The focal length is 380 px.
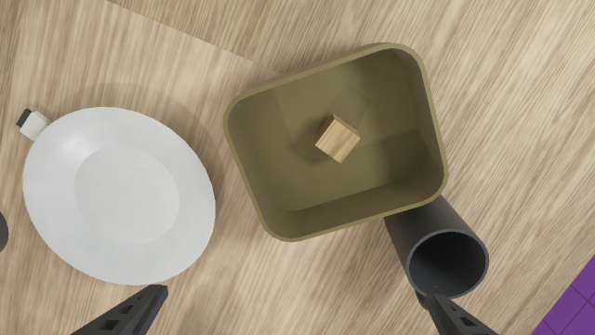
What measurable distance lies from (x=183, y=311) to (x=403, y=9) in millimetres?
429

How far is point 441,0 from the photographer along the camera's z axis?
14.29 inches

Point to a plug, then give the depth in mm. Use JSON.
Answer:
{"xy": [33, 124], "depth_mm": 401}

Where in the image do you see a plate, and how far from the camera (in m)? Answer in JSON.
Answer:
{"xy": [118, 195], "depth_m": 0.430}

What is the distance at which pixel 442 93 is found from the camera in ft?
1.281

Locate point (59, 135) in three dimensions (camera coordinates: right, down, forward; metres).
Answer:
(-0.246, -0.033, 0.396)

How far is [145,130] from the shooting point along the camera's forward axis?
39.4cm

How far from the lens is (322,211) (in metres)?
0.408

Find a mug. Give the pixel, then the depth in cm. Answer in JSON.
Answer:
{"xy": [439, 254], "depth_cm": 40.9}

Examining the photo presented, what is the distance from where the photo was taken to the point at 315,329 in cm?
48.8

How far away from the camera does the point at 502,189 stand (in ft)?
1.383

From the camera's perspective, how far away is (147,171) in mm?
420

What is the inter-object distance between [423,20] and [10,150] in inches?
17.98

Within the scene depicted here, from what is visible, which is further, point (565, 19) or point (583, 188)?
point (583, 188)

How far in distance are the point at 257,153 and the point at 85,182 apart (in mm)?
197

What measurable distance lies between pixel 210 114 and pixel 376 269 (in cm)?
26.2

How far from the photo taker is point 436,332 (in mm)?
484

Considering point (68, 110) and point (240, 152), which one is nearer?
point (240, 152)

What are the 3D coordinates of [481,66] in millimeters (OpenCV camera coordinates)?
(183, -101, 381)

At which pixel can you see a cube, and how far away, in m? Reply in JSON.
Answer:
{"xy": [337, 138], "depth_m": 0.371}

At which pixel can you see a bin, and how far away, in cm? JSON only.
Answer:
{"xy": [373, 169], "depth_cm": 41.4}

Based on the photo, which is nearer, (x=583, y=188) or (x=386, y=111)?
(x=386, y=111)
